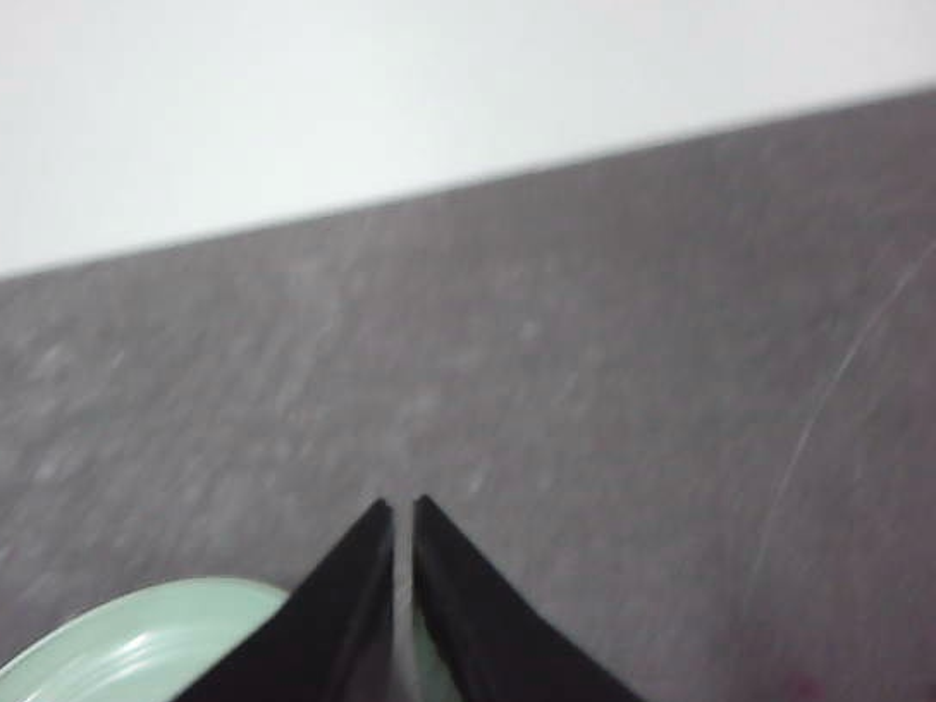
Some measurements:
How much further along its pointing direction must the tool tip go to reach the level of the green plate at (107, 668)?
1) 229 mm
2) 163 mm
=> 2
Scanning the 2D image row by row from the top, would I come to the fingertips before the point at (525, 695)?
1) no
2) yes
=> 2
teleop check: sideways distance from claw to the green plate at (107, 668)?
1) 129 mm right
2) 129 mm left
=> 2
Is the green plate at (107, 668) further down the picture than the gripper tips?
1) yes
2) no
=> 1
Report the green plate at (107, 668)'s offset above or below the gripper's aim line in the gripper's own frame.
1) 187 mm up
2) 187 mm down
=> 2
